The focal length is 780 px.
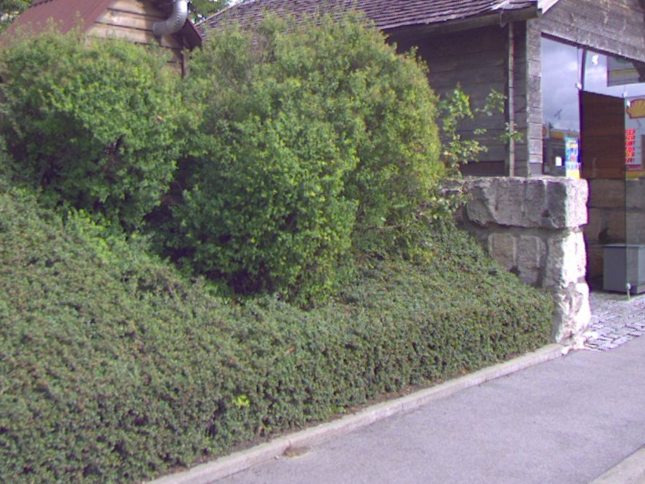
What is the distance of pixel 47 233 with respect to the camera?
3656 mm

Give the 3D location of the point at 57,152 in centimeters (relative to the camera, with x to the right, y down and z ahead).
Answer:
(-145, -47, 411)

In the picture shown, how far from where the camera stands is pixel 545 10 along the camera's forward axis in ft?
24.1

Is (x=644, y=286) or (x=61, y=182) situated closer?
(x=61, y=182)

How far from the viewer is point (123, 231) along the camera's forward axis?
173 inches

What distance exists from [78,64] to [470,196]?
10.5ft

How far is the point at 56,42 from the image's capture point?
4.01 m

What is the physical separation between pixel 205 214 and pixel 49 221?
34.9 inches

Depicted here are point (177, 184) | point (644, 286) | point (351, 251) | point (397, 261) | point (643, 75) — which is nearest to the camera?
point (177, 184)

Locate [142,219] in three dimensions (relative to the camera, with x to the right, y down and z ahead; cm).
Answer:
(-102, -12, 438)

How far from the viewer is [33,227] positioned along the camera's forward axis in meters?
3.64

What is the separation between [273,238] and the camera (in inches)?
172

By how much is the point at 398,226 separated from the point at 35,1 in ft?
11.1

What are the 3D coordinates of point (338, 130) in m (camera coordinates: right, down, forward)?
(0.09, -0.61, 4.48)

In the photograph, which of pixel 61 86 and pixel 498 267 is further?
pixel 498 267

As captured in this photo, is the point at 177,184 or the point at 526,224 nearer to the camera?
the point at 177,184

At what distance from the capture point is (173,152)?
4.29 metres

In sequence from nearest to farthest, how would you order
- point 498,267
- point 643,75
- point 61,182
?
point 61,182 → point 498,267 → point 643,75

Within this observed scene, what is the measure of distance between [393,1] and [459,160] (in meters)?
2.38

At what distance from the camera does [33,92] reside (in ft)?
13.0

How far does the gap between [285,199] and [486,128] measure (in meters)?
3.25

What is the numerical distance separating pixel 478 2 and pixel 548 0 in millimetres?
593

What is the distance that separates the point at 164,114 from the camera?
407 centimetres
